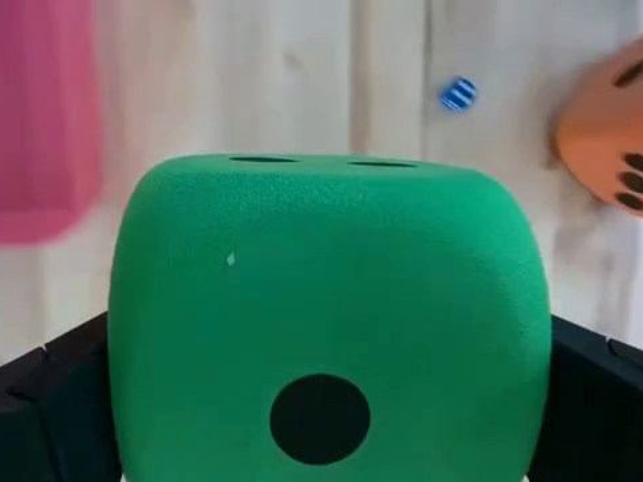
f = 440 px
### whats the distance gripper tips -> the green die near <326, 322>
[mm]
42 mm

